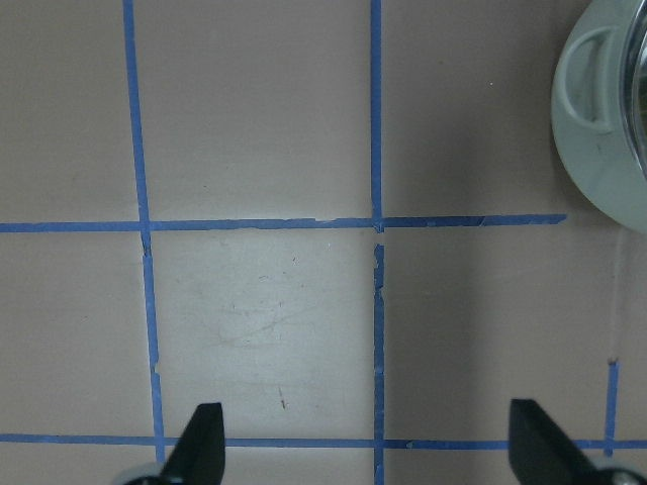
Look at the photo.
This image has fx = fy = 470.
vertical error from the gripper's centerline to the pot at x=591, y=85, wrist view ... up 15.1 cm
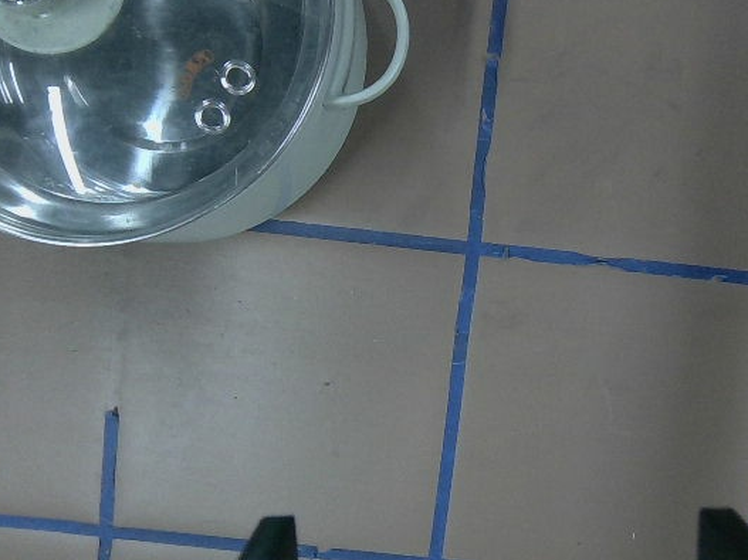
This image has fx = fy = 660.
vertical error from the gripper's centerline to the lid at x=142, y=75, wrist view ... up 14.8 cm
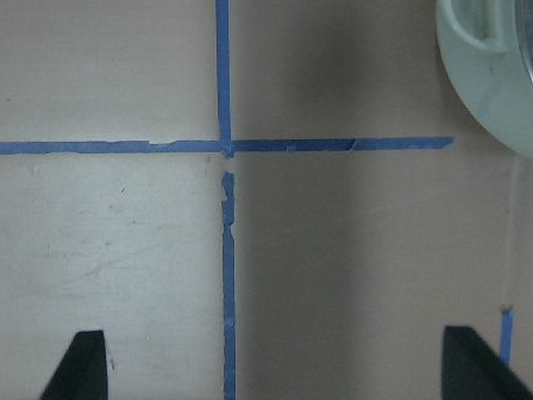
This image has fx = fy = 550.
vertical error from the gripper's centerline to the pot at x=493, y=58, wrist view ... up 8.8 cm
